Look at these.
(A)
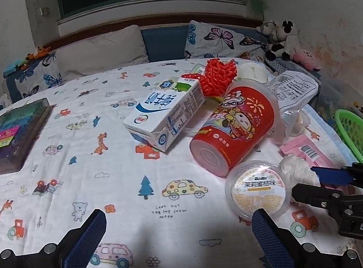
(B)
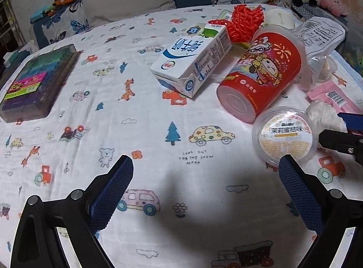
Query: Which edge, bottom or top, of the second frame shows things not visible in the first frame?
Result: Bottom.
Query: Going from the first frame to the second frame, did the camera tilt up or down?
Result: Down.
